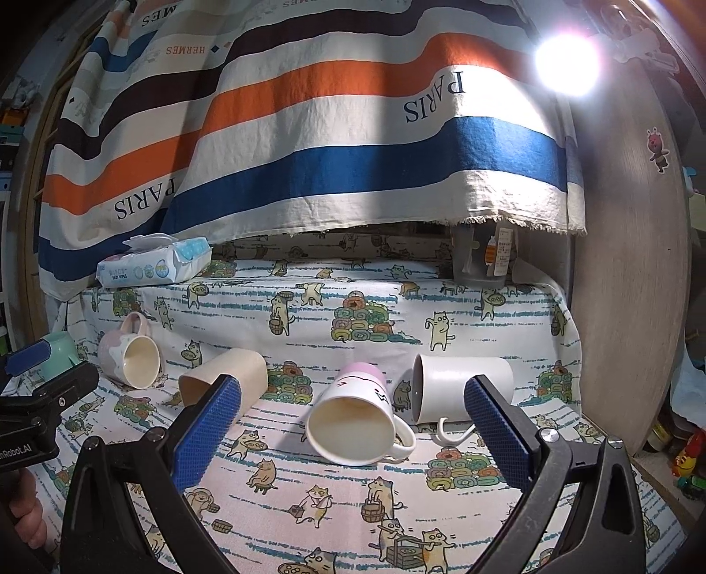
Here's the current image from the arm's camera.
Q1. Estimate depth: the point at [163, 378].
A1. approx. 34.9 centimetres

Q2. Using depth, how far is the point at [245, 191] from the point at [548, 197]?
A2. approx. 41.3 centimetres

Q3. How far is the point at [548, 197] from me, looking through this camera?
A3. approx. 23.1 centimetres

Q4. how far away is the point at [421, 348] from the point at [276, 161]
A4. approx. 32.2 centimetres

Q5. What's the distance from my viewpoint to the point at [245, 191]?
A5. approx. 37.0 centimetres

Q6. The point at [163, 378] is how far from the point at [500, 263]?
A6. approx. 52.5 centimetres

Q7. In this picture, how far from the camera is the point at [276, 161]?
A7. approx. 33.9 centimetres

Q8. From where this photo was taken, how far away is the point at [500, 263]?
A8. approx. 29.9 centimetres

